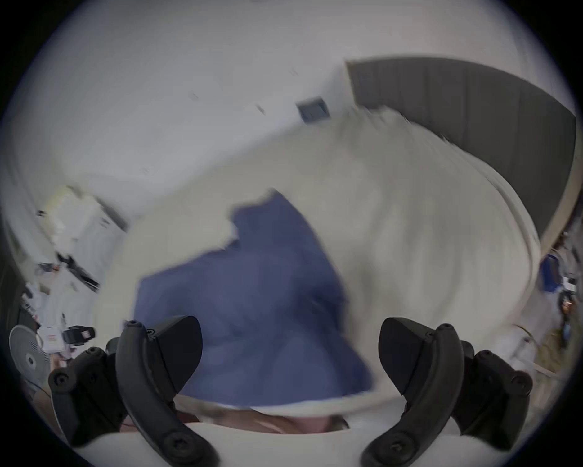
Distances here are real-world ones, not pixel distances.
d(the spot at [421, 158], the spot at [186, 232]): 0.794 meters
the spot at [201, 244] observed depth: 0.485 meters
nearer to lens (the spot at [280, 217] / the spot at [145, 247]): The spot at [280, 217]
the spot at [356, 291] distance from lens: 0.262 meters
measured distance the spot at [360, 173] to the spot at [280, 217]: 0.242 meters
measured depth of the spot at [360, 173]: 0.428 meters
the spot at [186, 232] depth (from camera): 0.573 meters
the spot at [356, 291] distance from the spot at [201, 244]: 0.441 meters
